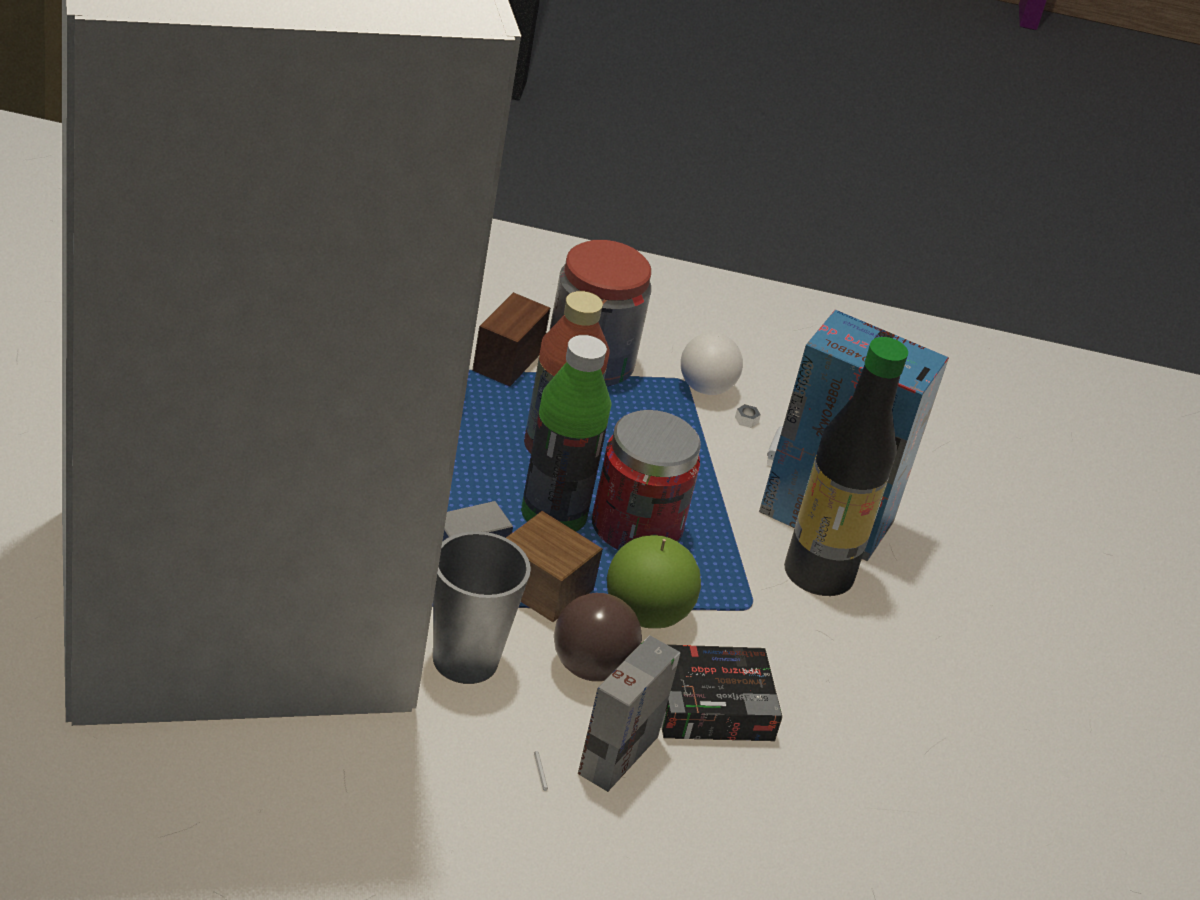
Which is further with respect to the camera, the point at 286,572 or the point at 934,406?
the point at 934,406

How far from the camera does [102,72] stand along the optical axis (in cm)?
111.2

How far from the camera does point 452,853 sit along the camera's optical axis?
1.398 metres

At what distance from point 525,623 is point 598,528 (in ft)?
0.396

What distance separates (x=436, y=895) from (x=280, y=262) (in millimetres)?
446

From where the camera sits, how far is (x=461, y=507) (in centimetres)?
167.7

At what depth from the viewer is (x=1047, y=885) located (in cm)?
146.5

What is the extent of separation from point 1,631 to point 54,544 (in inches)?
3.98

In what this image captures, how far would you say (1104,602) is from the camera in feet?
5.651

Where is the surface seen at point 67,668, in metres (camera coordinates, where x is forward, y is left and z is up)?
(1.396, 0.365, -0.150)

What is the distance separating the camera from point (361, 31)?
1.130 metres

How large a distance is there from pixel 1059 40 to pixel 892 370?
3145 millimetres

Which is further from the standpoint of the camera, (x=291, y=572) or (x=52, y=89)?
(x=52, y=89)

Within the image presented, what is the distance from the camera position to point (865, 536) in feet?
5.386

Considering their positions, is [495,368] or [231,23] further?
[495,368]

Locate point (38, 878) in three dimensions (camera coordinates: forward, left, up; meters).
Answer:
(1.326, 0.365, -0.279)

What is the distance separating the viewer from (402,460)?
4.377 ft
